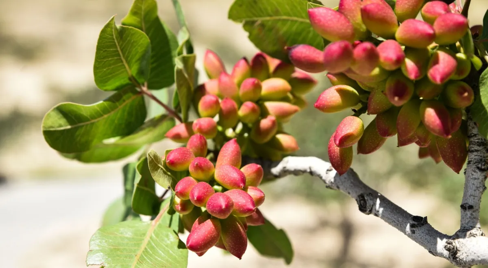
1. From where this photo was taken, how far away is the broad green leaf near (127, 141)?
Roughly 13.7in
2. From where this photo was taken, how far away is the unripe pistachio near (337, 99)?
Roughly 10.2in
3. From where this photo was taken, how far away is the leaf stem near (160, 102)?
Roughly 13.6in
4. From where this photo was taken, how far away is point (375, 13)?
Roughly 9.5in
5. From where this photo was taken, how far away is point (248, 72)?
Roughly 12.9in
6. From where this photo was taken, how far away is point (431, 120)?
Roughly 9.4in
